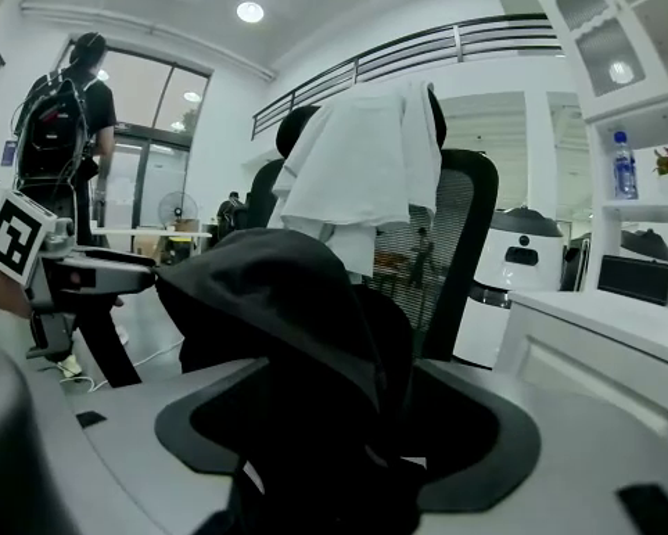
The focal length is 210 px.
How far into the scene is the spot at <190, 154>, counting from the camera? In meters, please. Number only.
3.29
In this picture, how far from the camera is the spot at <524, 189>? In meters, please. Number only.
3.00
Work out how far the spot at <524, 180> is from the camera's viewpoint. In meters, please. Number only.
2.89
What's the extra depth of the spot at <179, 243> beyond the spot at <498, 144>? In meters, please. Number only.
0.99
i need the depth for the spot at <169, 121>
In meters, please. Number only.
2.98
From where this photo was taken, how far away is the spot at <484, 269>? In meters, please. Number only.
0.89
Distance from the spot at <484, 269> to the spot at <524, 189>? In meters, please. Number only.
3.92
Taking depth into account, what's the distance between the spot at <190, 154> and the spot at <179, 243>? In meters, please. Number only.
1.71
